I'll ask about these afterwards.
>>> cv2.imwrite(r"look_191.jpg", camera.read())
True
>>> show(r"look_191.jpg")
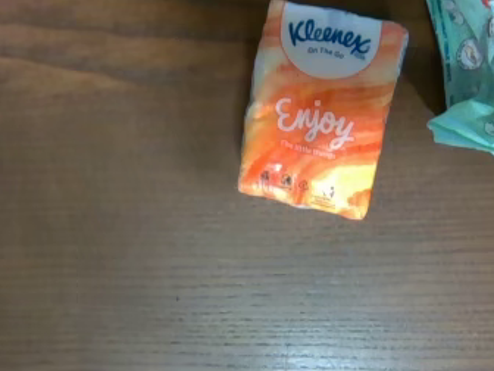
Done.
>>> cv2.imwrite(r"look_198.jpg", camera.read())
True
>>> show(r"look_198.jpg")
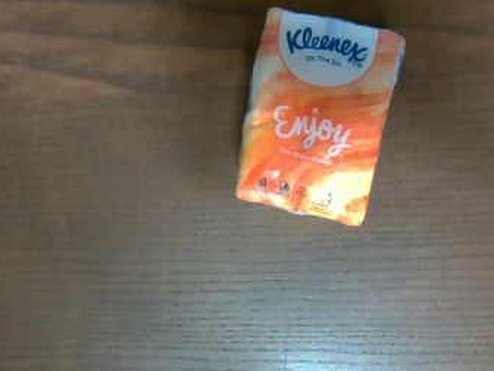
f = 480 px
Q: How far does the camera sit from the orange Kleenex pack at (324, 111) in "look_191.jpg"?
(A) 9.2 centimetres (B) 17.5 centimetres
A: B
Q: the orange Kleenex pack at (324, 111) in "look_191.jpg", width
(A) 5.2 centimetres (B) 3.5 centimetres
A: A
